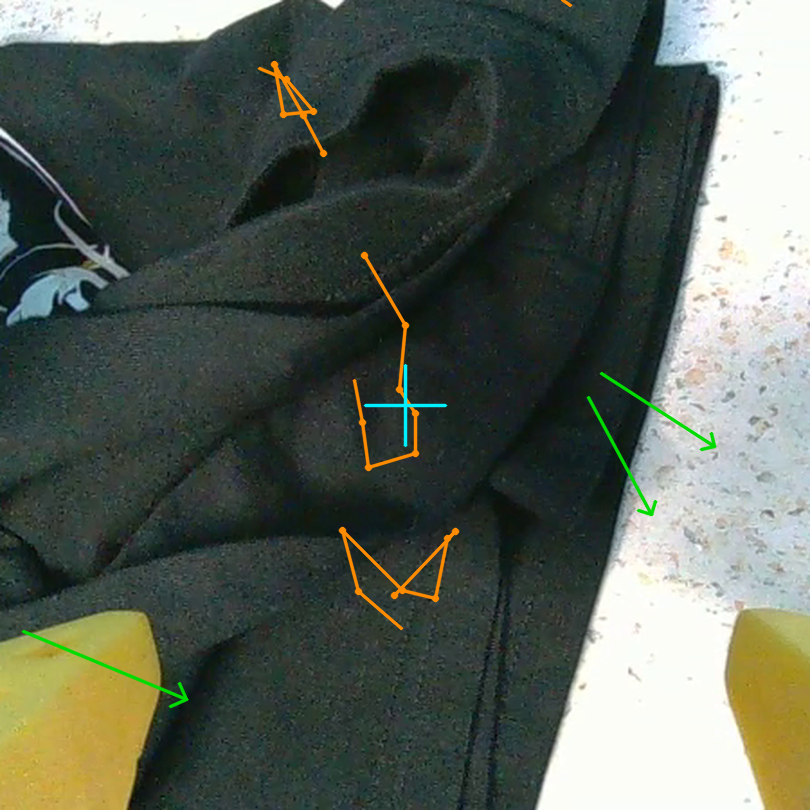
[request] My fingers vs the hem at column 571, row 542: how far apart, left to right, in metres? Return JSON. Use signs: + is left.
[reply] {"left_m": -0.03}
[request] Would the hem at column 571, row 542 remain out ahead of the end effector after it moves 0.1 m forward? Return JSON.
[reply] {"result": false}
